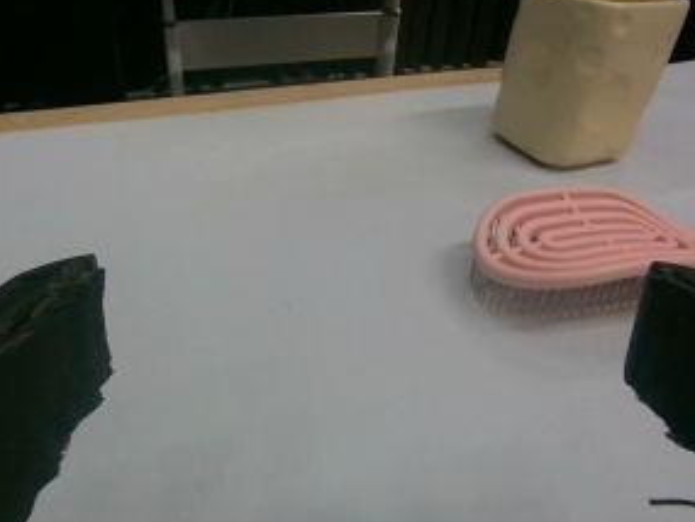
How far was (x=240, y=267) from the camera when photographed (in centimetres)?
26.9

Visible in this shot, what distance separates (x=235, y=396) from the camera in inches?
8.04

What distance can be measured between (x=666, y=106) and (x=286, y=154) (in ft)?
1.25

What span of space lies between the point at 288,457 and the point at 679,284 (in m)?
0.14

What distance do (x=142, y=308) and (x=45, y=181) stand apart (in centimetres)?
14.6

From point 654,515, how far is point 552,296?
111 mm

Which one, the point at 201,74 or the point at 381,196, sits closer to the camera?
the point at 381,196

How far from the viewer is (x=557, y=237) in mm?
254

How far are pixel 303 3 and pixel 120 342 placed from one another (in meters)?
1.89

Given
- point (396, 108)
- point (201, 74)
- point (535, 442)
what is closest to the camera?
point (535, 442)

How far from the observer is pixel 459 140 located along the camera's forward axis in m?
0.42

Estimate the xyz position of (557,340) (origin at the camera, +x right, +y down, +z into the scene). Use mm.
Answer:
(94, 36, 245)

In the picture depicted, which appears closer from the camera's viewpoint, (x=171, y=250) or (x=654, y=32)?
(x=171, y=250)

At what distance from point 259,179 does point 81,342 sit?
27.6cm

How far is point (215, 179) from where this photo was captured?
0.34 meters

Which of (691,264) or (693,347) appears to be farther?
(691,264)

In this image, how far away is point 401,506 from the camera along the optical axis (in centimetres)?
17.5

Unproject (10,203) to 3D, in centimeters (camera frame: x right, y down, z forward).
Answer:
(-19.9, -3.4, 30.0)

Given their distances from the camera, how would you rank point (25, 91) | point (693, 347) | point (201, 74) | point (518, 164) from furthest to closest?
point (201, 74) > point (25, 91) > point (518, 164) > point (693, 347)

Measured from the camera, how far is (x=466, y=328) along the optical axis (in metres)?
0.25

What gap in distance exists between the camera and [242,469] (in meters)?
0.18

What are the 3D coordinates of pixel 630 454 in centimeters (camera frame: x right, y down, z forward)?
(10.3, 7.1, 19.9)

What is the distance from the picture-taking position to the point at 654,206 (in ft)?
1.17
